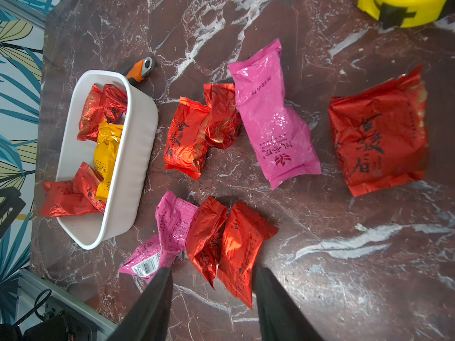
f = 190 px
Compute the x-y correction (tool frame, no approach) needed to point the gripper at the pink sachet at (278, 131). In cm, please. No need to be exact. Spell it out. six centimetres right and four centimetres up
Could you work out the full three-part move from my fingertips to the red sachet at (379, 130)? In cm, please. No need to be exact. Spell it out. thirteen centimetres right, five centimetres up and eight centimetres forward
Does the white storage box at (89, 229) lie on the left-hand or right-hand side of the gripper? left
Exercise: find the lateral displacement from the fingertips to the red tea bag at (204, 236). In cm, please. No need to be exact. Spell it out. one centimetre left
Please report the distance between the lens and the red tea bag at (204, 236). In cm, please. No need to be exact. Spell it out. twenty centimetres
